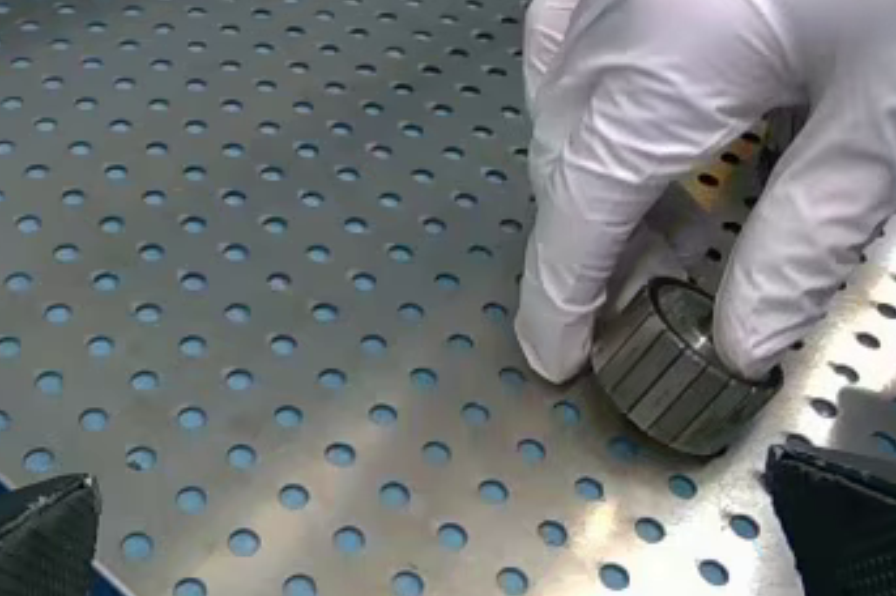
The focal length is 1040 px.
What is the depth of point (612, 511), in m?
0.245
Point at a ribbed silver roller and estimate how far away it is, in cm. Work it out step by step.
Location: (662, 375)
Edge pixels: (621, 311), (741, 431)
Size in the image = √((741 − 621)² + (431 − 311)²) = 170 px
Actual size ≈ 4.1 cm
Depth = focal length × actual size ÷ size in the image = 1040 × 4.1 ÷ 170 = 25.1 cm
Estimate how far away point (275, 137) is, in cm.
33.1
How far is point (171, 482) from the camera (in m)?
0.241
